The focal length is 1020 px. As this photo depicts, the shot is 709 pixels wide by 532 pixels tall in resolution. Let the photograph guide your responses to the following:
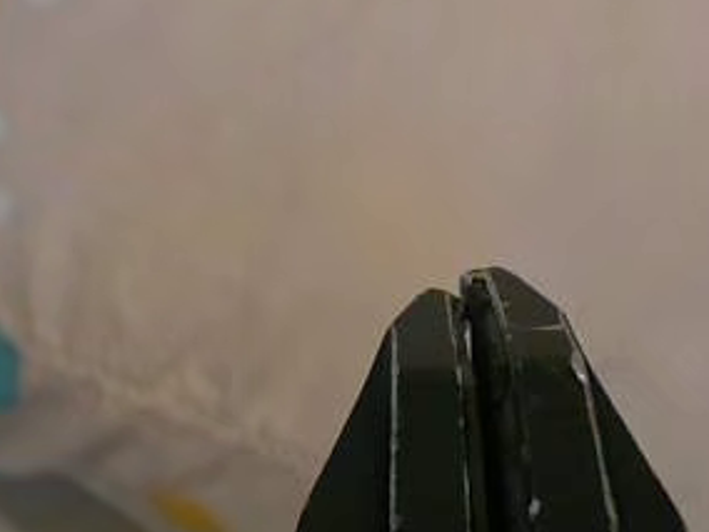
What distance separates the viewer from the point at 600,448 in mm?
76

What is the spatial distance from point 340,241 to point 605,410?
10.2cm

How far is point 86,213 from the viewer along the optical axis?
0.191 m

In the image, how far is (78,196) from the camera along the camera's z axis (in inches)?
7.56

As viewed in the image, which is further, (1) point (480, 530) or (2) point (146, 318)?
(2) point (146, 318)

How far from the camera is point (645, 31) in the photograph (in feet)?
0.603

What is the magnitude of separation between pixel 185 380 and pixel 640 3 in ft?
0.353

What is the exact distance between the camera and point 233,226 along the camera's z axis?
18.2 cm

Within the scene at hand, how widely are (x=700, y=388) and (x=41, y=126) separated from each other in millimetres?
130

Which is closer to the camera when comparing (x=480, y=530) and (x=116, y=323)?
(x=480, y=530)

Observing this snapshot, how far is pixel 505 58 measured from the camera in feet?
0.604

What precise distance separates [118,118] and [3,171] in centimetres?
2.5

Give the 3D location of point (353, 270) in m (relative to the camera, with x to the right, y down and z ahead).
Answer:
(0.000, 0.001, 0.175)

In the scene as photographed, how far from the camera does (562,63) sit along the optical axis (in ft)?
0.599

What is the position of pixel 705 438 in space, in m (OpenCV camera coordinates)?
(0.055, 0.027, 0.159)

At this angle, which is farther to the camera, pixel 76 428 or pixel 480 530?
pixel 76 428

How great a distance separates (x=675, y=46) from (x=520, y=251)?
0.050 meters

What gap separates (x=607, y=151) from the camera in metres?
0.175

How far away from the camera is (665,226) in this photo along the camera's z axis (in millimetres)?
170

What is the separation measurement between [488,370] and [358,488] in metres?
0.017

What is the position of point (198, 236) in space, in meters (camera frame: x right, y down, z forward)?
(-0.028, -0.005, 0.183)
